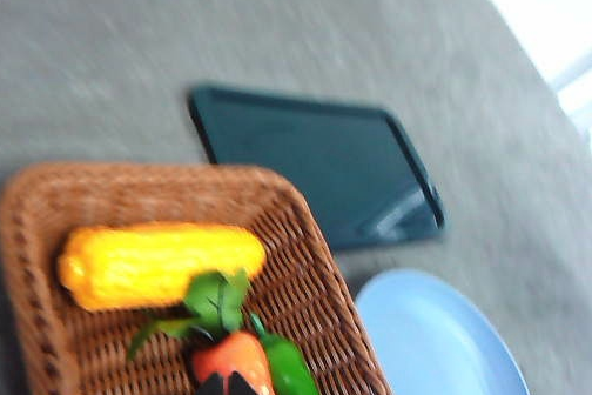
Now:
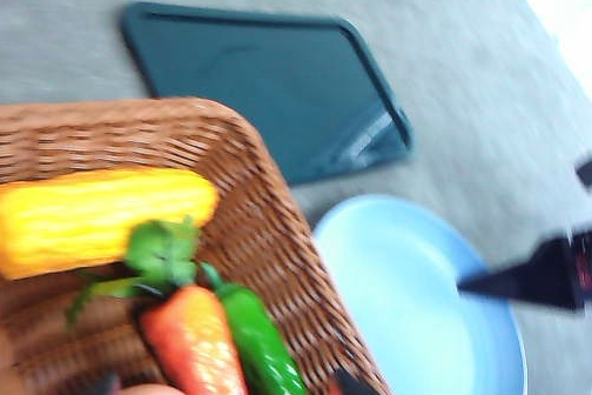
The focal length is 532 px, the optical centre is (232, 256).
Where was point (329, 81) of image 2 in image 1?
[369, 161]
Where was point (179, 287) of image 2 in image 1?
[228, 332]
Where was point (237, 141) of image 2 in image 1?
[288, 207]
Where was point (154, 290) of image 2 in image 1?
[206, 333]
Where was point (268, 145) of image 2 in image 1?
[313, 212]
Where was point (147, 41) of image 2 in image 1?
[211, 116]
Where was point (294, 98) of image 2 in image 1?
[337, 173]
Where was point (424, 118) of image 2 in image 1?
[457, 201]
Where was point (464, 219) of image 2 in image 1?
[493, 298]
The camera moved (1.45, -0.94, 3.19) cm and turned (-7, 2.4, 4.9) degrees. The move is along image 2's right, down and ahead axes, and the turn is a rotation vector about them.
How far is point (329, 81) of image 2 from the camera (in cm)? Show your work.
Same point in image 1: (369, 161)
Lens distortion: small
Corrected for the turn = (369, 161) rotated by (7, -2.4, -4.9) degrees = (338, 83)
Parallax in x = 338 − 329 = 9 px, too small to triangulate
Depth by eye ≈ 49.6 cm
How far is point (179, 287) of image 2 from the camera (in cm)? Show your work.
Same point in image 1: (228, 332)
Lens distortion: small
Corrected for the turn = (228, 332) rotated by (7, -2.4, -4.9) degrees = (210, 268)
Parallax in x = 210 − 179 = 31 px
Pixels from centre = 210 − 232 = -22 px
Depth = (focal length × move right − pixels from centre × move ahead) / parallax = (532 × 1.45 − (-22) × 3.19) / 31 = (771.4 − (-70.18)) / 31 = 841.58 / 31 = 27.1 cm
